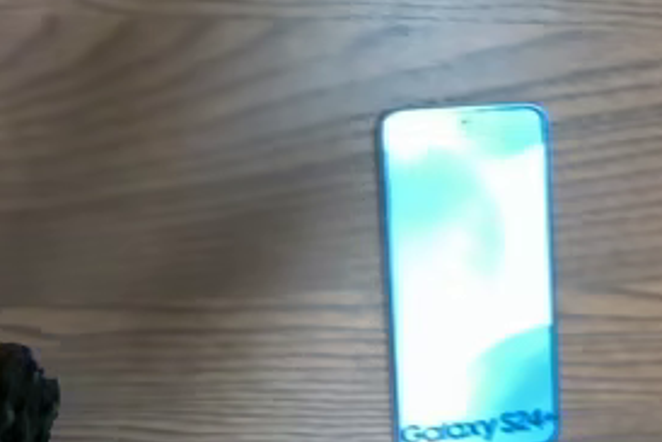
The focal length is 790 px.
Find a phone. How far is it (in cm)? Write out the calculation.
Pixel: (462, 155)
Edges: (386, 287), (553, 278)
Apparent size = √((553 - 386)² + (287 - 278)²) = 167 px
True size ≈ 7.6 cm
Distance from the camera = focal length · true size / apparent size = 790 · 7.6 / 167 = 36.0 cm
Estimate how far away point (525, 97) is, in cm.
36.0
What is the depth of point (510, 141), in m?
0.350
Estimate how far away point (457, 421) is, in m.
0.351
